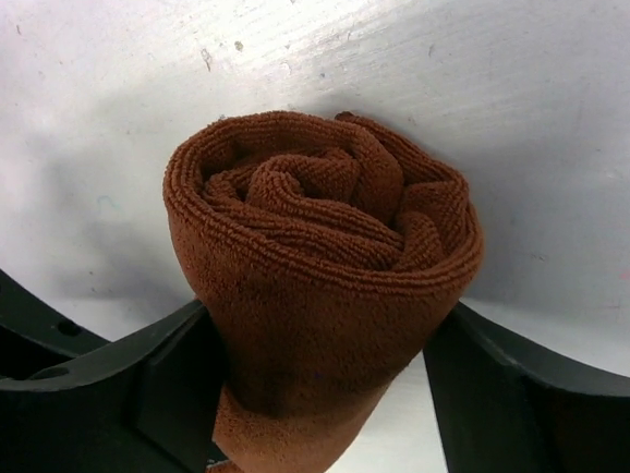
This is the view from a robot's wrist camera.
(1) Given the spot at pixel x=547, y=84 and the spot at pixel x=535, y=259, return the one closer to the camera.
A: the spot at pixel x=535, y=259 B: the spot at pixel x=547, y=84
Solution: B
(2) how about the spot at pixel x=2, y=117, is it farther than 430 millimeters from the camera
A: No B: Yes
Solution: A
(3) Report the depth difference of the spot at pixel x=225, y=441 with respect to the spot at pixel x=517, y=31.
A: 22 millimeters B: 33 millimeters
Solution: B
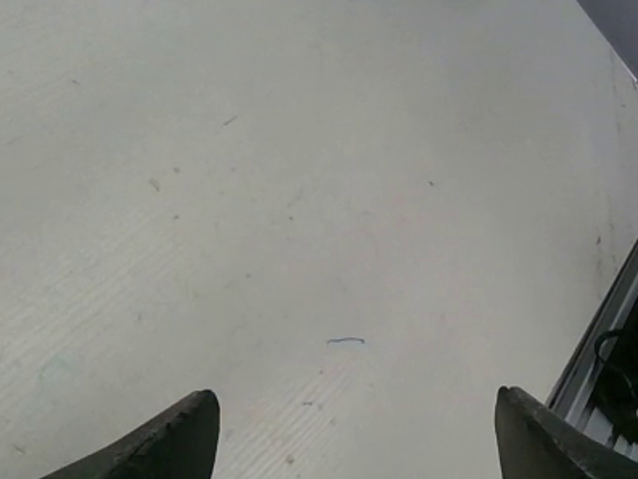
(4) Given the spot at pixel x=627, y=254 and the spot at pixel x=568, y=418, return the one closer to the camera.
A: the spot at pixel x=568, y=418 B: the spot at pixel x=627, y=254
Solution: A
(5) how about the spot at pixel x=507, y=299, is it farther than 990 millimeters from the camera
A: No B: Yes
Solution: A
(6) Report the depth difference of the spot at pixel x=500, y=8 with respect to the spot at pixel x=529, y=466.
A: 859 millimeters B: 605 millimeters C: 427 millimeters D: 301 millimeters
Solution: C
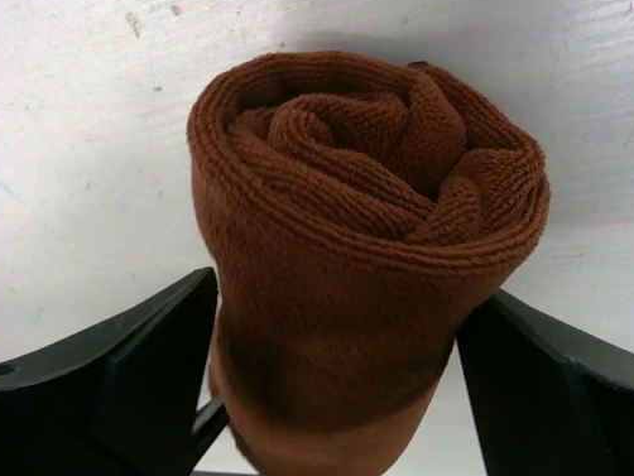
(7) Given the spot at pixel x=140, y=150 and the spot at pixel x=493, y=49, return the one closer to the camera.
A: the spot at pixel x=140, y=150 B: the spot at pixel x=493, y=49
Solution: B
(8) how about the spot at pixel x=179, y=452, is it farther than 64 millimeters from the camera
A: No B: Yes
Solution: B
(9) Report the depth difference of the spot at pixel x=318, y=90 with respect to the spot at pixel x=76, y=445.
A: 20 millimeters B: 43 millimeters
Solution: B
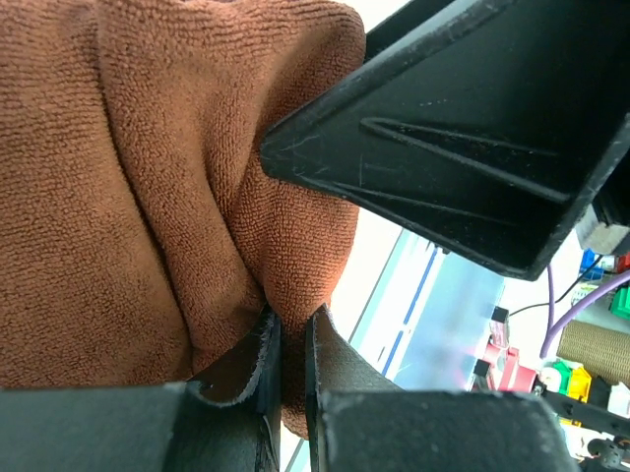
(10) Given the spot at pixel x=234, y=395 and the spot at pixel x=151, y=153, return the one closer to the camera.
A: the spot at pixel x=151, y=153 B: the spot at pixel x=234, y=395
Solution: B
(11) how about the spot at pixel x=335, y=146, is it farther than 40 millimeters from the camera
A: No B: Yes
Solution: B
